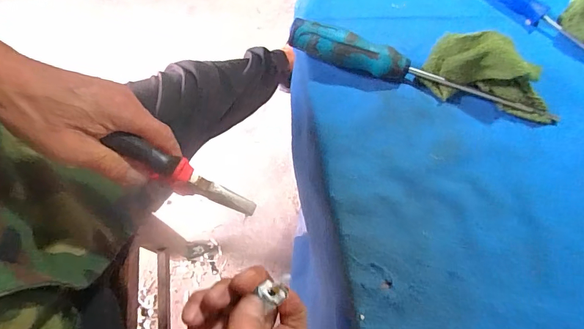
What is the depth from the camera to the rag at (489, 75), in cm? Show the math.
Edges: (419, 80), (547, 110)
Physical span parallel to the image plane ≈ 11.3 cm
Span in pixels = √((547 - 419)² + (110 - 80)²) = 131 px
Focal length ≈ 390 px
Depth = focal length · physical span / span in pixels = 390 · 11.3 / 131 = 33.6 cm
